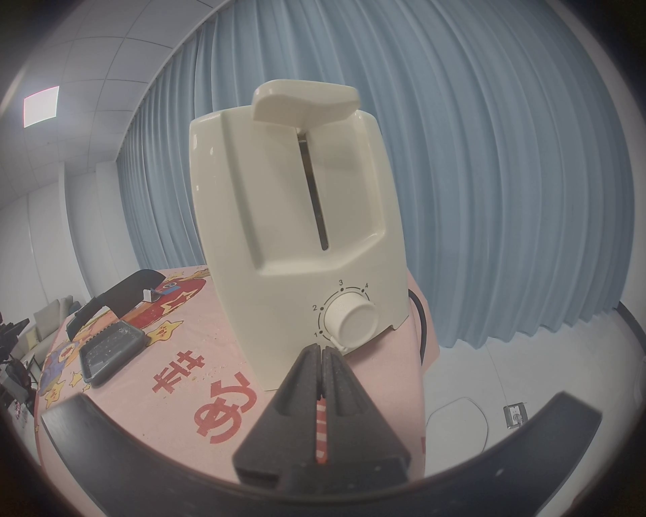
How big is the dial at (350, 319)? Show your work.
Physical size ≈ 3.0 cm
Edges: (327, 331), (376, 307)
Size in pixels = √((376 − 327)² + (331 − 307)²) = 55 px
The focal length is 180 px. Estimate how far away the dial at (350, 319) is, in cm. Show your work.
Depth = focal length × physical size ÷ size in pixels = 180 × 3.0 ÷ 55 = 9.8 cm
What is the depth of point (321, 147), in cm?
8.5
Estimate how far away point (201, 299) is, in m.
0.251
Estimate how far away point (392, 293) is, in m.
0.119
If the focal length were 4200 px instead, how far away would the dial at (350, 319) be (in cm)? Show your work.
Depth = focal length × physical size ÷ size in pixels = 4200 × 3.0 ÷ 55 = 229.1 cm
